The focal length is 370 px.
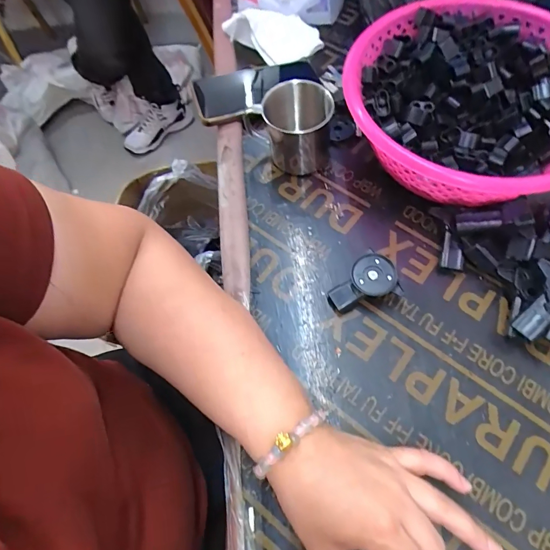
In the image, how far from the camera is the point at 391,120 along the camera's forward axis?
377mm

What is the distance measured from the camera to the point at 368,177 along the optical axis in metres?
0.422

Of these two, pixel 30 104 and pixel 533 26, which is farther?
pixel 30 104

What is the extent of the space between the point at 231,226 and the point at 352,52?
0.717 ft

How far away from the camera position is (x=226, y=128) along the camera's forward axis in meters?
0.461

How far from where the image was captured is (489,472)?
29.5 centimetres

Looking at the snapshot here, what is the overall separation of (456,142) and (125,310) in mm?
373

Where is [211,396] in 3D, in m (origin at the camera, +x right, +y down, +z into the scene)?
(-0.050, 0.097, 0.301)

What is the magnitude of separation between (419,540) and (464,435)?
0.105 m

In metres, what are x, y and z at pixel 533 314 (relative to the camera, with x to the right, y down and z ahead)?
(0.225, 0.034, 0.309)

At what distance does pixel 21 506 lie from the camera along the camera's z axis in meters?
0.188

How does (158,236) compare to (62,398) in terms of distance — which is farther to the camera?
(158,236)

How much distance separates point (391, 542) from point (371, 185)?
1.093 feet

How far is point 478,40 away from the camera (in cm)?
39.2

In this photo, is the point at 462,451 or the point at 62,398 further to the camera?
the point at 462,451

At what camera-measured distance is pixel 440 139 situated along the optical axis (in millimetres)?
382

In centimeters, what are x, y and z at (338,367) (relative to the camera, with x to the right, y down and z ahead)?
(6.0, 8.6, 34.3)

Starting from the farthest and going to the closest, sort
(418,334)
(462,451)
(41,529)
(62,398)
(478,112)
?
(478,112), (418,334), (462,451), (62,398), (41,529)

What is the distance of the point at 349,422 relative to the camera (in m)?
0.324

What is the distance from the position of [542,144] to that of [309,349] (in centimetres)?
32.9

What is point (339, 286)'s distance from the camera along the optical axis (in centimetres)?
36.4

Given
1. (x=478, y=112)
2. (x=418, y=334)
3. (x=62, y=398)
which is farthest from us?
(x=478, y=112)

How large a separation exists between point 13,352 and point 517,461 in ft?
1.232
